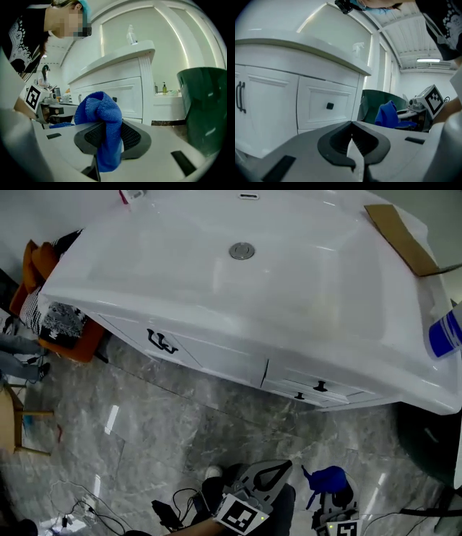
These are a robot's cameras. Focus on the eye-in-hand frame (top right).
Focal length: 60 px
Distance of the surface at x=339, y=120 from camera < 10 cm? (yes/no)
no

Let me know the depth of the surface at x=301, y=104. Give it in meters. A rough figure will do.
0.20

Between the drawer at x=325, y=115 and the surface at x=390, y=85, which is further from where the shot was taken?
surface at x=390, y=85

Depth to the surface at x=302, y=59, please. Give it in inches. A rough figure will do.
7

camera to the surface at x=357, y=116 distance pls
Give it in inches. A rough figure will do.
15

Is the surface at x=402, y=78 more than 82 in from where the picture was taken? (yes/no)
yes

